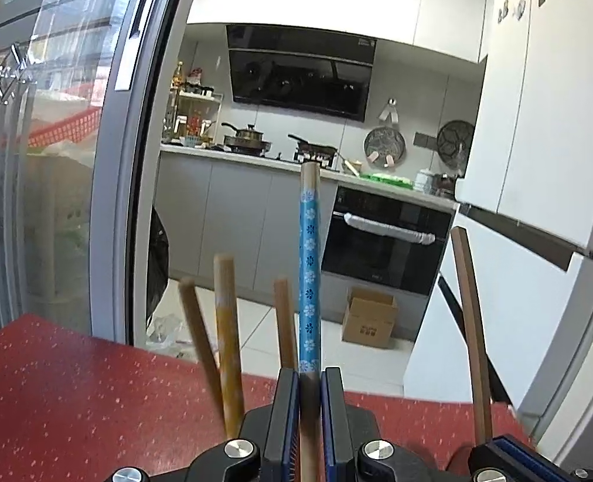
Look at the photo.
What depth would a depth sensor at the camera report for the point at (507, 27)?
0.884 meters
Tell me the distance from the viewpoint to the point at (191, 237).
2.025 meters
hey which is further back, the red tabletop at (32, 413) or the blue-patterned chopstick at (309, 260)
the red tabletop
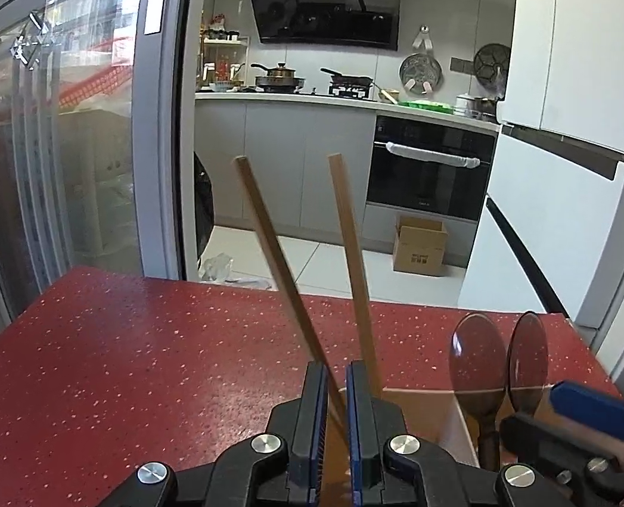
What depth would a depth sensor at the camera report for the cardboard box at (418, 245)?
1.713 meters
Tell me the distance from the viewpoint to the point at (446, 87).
1.980 meters
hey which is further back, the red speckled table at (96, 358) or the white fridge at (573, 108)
the white fridge
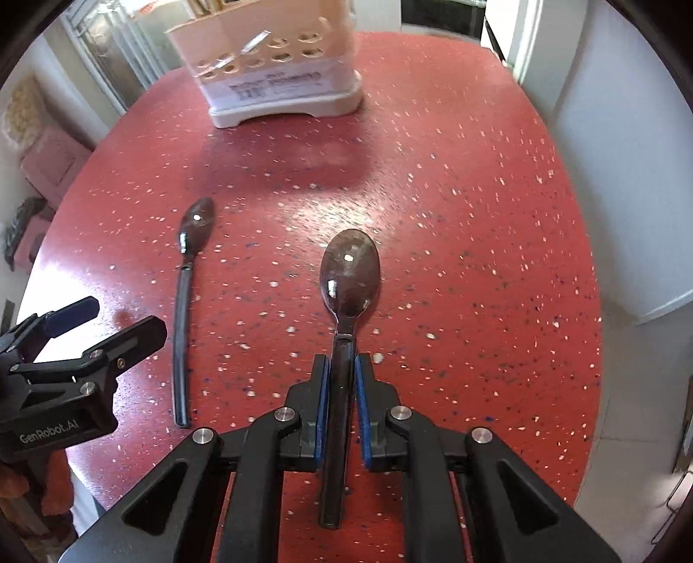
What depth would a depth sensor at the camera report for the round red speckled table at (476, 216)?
0.153 meters
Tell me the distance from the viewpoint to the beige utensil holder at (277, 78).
0.164 meters
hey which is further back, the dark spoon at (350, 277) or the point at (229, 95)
the point at (229, 95)
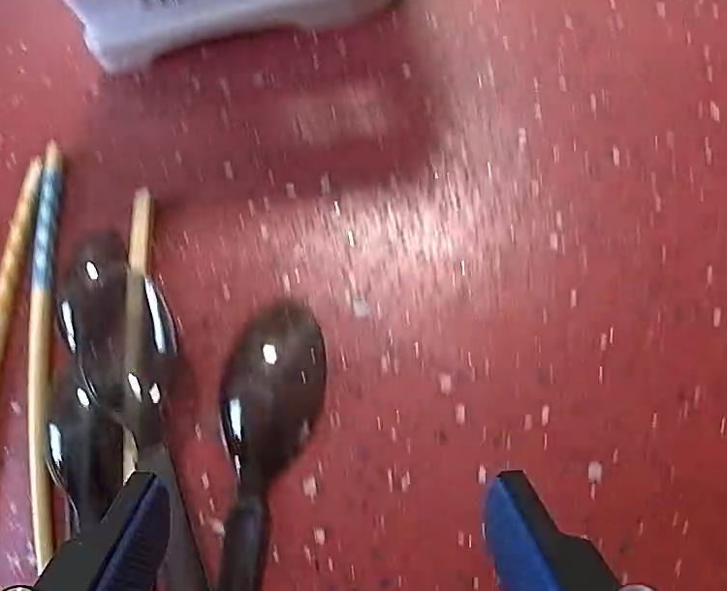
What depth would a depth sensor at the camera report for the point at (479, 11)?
0.223 meters
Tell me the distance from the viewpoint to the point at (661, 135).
0.176 meters
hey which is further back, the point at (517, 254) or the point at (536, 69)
the point at (536, 69)
